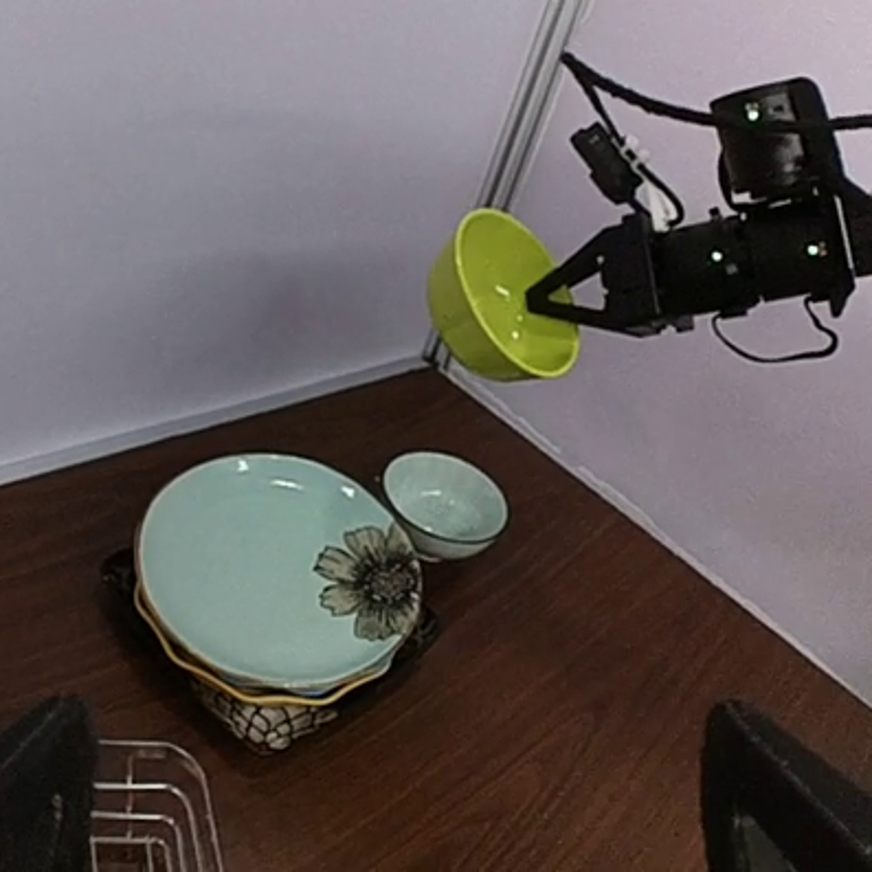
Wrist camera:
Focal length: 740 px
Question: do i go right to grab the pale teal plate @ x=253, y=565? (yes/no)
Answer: No.

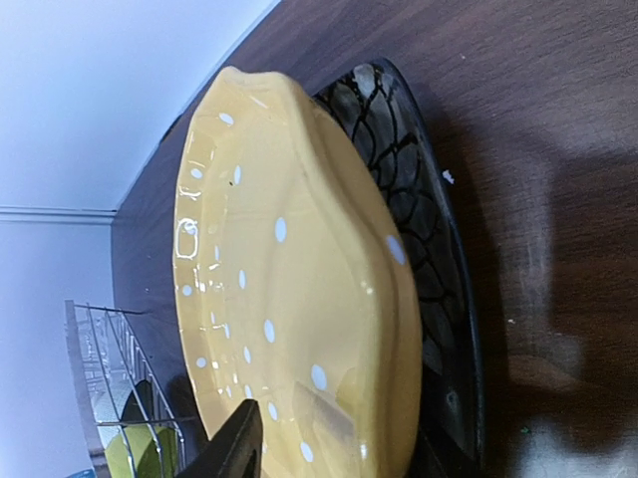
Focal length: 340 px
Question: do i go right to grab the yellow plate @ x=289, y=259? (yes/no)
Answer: No.

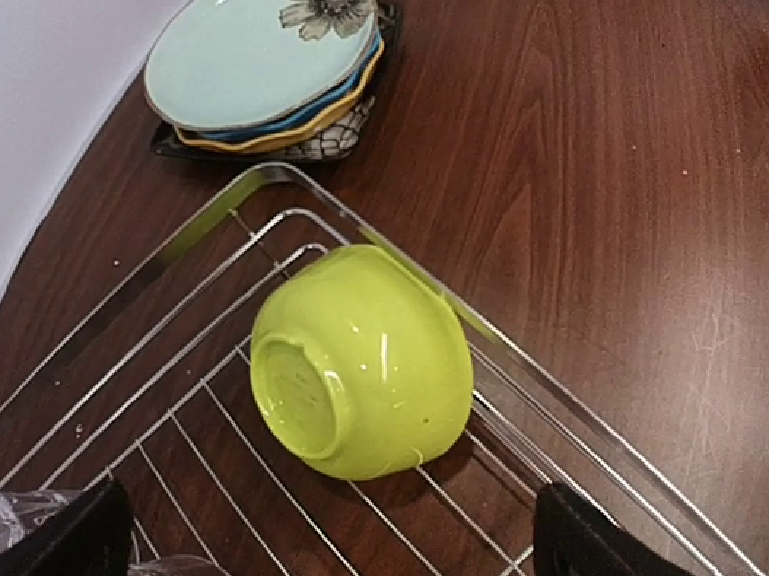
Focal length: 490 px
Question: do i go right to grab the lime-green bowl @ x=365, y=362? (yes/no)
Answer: Yes.

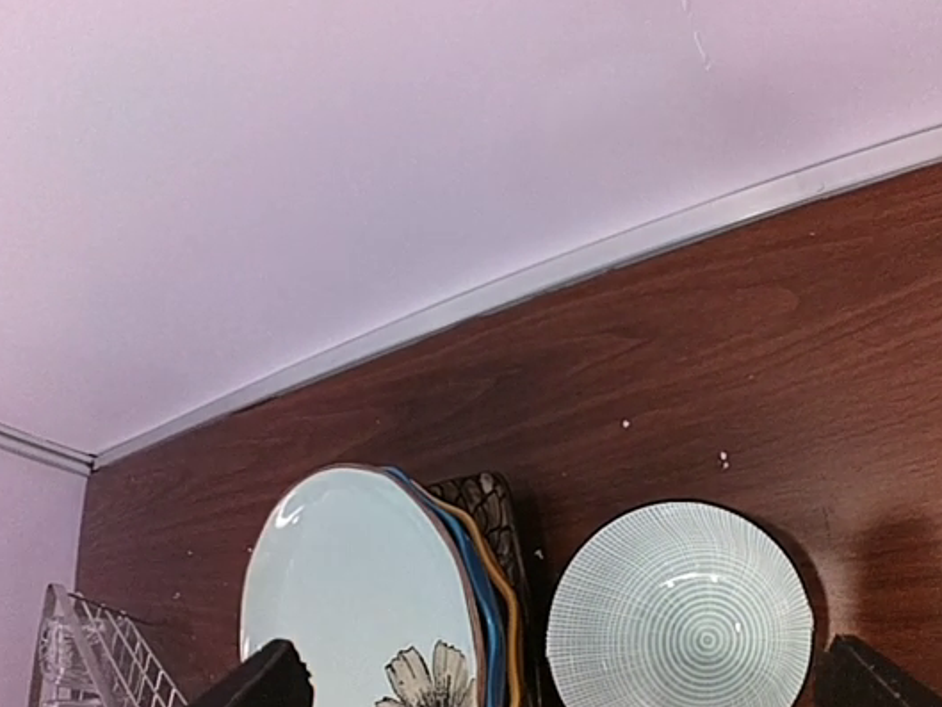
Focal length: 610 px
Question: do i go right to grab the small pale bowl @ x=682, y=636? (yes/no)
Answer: Yes.

